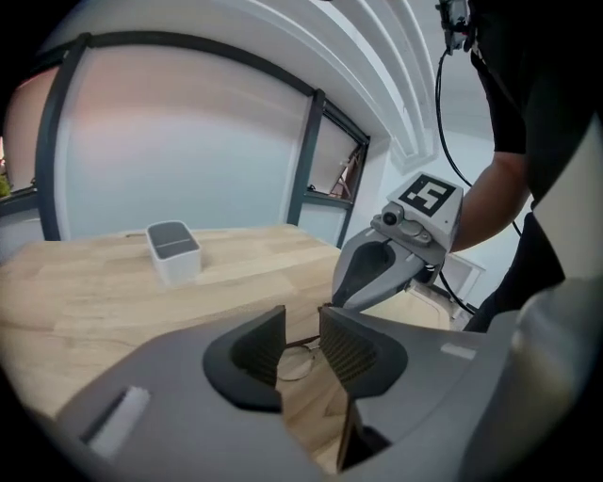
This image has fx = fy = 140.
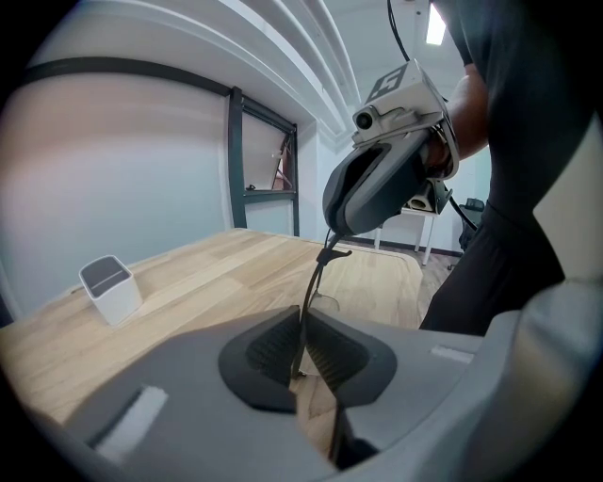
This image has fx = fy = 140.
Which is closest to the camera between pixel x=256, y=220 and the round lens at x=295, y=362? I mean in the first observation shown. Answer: It's the round lens at x=295, y=362.
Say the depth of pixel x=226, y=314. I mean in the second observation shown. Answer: Depth: 0.190 m.
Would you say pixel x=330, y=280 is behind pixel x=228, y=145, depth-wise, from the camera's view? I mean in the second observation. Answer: nope
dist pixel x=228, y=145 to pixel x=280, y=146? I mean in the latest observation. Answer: It comes to 0.867 m.
